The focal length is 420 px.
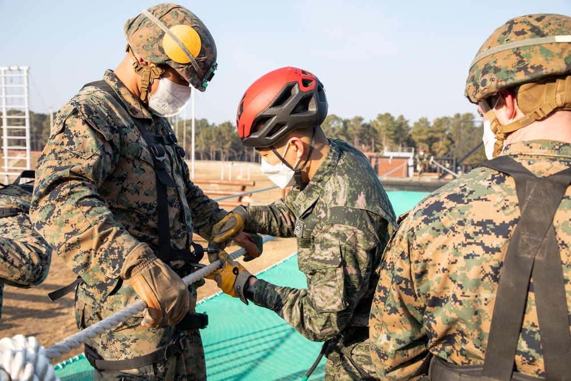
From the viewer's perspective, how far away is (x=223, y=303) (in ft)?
20.4

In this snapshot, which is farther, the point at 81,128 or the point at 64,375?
the point at 64,375

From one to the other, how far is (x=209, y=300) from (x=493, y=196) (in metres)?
5.49

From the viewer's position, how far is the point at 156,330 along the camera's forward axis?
2381 millimetres

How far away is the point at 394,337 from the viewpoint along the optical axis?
166cm

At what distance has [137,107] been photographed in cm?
263

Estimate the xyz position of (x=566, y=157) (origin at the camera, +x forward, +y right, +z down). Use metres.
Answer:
(1.42, 0.96, -0.11)

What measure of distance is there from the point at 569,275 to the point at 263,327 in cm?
467

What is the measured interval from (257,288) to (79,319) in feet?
3.51

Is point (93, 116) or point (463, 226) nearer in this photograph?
point (463, 226)

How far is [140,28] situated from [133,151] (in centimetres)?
79

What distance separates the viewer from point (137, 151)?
2.44m

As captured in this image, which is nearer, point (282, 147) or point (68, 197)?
point (68, 197)

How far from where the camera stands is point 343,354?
240 centimetres

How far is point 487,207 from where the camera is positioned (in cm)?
140

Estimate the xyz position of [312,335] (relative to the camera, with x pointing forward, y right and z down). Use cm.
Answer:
(217, 14, 76)

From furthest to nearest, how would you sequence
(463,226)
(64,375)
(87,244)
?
1. (64,375)
2. (87,244)
3. (463,226)

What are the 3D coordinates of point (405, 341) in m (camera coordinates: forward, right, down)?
(1.65, 0.48, 0.60)

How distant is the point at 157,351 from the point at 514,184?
6.65 feet

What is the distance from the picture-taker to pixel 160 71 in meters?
2.62

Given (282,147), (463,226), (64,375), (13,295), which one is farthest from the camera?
(13,295)

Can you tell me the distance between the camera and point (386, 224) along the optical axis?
2191mm

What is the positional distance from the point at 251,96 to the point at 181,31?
2.08 feet
